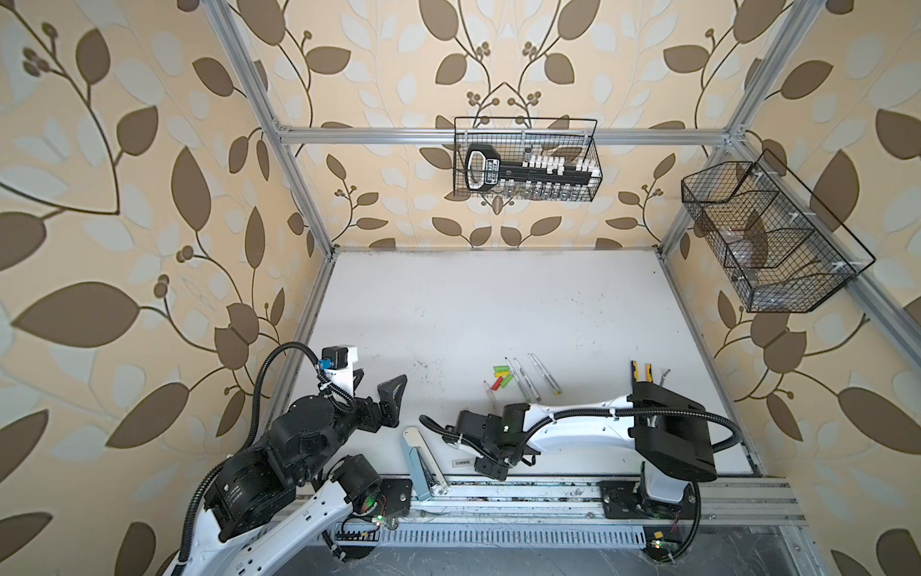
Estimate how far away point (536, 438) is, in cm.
54.3
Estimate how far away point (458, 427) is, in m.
0.63
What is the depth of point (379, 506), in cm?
73.8
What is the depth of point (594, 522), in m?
0.72
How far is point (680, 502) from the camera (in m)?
0.62
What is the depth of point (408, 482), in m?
0.77
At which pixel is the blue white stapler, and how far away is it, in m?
(429, 481), 0.753 m
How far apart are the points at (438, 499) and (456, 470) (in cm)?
6.8
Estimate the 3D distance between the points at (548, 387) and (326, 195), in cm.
89.1
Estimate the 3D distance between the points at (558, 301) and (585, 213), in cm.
31.3
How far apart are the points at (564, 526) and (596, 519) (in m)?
0.07
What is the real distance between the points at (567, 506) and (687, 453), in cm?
40.3
